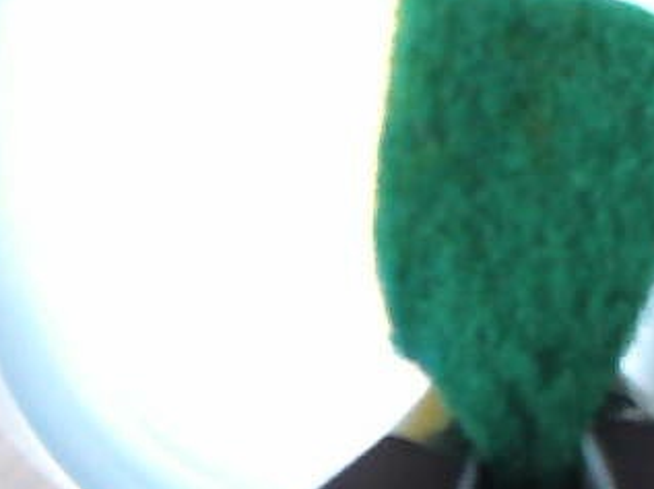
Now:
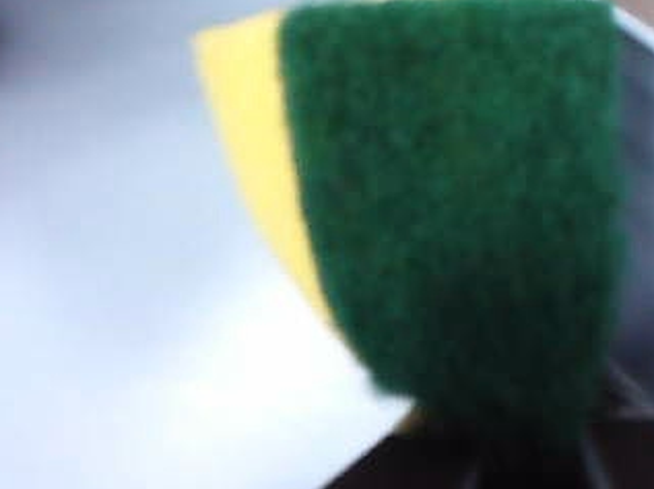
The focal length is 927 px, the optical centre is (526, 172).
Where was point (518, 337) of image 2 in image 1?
moved
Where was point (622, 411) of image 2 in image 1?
on the gripper
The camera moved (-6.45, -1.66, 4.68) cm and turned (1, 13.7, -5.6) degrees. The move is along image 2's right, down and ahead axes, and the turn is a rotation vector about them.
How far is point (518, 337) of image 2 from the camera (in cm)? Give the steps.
In image 1: it moved, so can't triangulate
Estimated depth ≈ 9.7 cm
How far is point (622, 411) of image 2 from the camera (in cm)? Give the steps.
In image 1: it moves with the camera, so can't triangulate
Estimated depth ≈ 10.8 cm
